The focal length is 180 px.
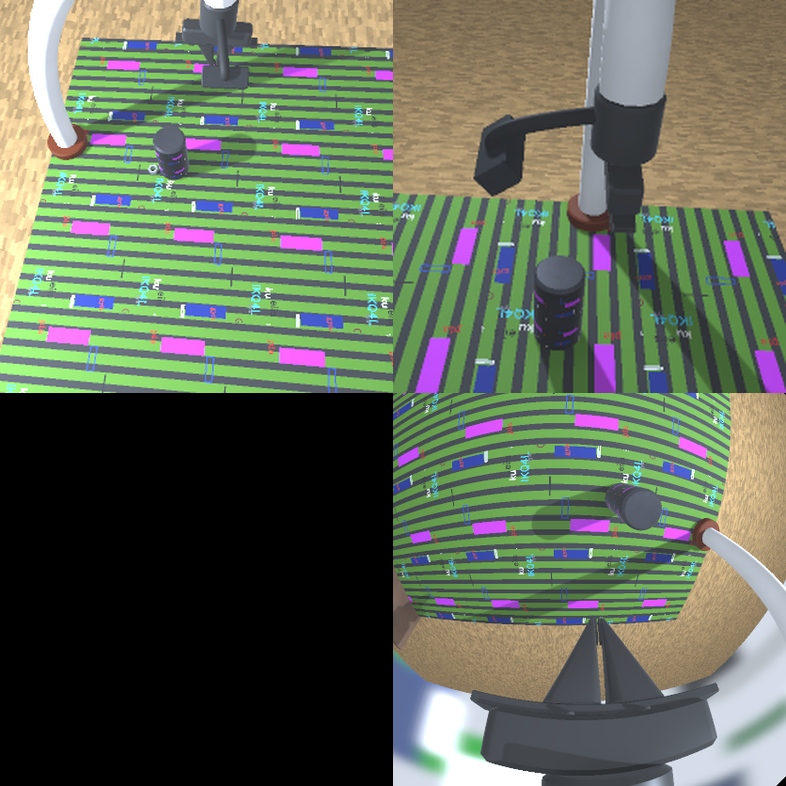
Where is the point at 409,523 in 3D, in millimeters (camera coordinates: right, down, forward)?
(-466, -173, 259)

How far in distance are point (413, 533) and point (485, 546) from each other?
24.1cm

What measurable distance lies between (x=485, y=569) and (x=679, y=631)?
8.394 ft

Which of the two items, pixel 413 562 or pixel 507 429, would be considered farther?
pixel 413 562

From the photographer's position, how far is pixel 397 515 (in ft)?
0.762

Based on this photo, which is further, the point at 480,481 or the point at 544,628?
the point at 544,628

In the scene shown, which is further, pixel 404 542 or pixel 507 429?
pixel 404 542

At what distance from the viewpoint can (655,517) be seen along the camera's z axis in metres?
0.237

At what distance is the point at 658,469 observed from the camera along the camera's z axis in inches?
11.43

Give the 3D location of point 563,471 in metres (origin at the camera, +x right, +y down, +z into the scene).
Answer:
(-0.046, -0.225, 0.280)

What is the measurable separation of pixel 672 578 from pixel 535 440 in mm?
482

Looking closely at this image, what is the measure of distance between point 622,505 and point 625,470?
0.137 meters

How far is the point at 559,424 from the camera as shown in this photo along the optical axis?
8.62 inches

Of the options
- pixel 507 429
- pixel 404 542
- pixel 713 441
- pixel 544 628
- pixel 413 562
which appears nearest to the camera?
pixel 507 429

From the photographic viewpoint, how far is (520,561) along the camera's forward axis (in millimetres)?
386

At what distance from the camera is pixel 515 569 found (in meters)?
0.397

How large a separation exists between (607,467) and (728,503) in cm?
174.3

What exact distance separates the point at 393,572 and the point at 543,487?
1.880ft

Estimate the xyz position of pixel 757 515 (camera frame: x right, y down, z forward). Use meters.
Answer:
(2.023, -0.846, 1.280)

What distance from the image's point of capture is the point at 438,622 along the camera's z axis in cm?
169.6

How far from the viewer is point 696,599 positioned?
6.324 feet

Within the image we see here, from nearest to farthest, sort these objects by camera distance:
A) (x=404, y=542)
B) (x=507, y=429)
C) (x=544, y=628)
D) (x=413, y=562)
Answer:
(x=507, y=429) → (x=404, y=542) → (x=413, y=562) → (x=544, y=628)

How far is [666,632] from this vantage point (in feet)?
7.379
